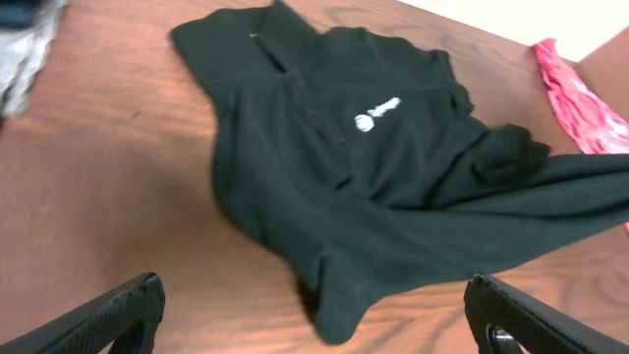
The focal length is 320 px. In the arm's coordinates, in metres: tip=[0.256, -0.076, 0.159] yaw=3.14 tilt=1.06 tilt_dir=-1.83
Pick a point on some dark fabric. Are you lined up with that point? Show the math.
Dark fabric: pixel (405, 206)
Going straight down, the gripper lands at: (217, 336)
Offset right in the image ≈ 0.185 m
Offset up in the image ≈ 0.142 m
Image right, in the arm's axes = (cos(yaw), sin(yaw)) = (cos(3.14), sin(3.14)) = (-1.000, 0.002)
Image up, in the arm's axes = (-sin(yaw), cos(yaw)) = (-0.002, -1.000)
Move = offset right × image right + offset up × image up = 0.185 × (-1.000, 0.002) + 0.142 × (-0.002, -1.000) = (-0.185, -0.142) m
New position = tip + move = (0.256, -0.076) + (-0.185, -0.142) = (0.071, -0.218) m
Length of the move = √((-0.185)² + (-0.142)²) = 0.233 m
Lined up (within 0.02 m)? 0.233 ≥ 0.02, so no
